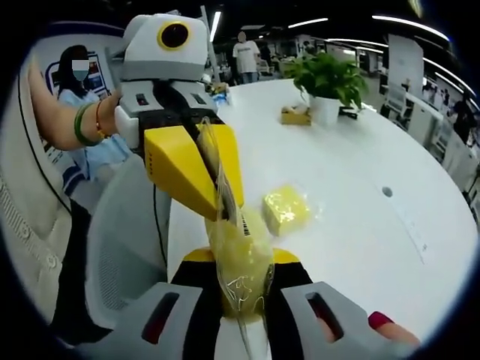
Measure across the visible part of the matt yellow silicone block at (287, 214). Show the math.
Real size ≈ 10.0 cm
Endpoints: (276, 188), (294, 231)
Size in the image = √((294 − 276)² + (231 − 188)²) = 47 px
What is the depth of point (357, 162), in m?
0.415
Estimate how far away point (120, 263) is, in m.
0.222
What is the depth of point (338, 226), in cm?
28.7
